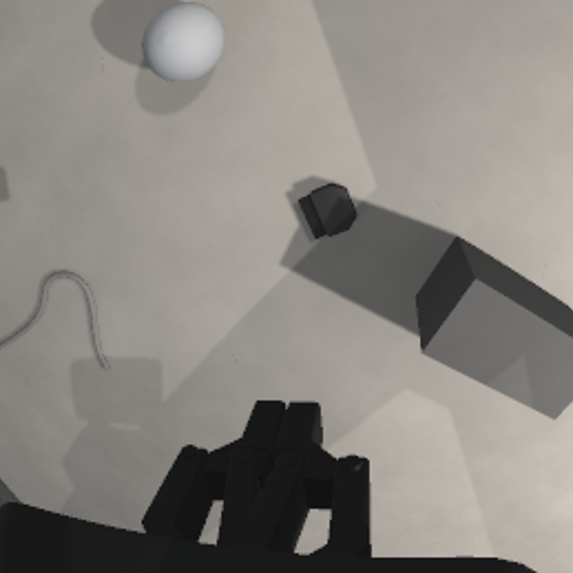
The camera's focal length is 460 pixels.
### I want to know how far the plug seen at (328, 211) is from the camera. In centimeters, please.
22.8

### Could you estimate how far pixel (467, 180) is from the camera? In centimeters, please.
21.4

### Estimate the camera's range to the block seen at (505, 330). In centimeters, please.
18.1

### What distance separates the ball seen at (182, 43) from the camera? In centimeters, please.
18.0

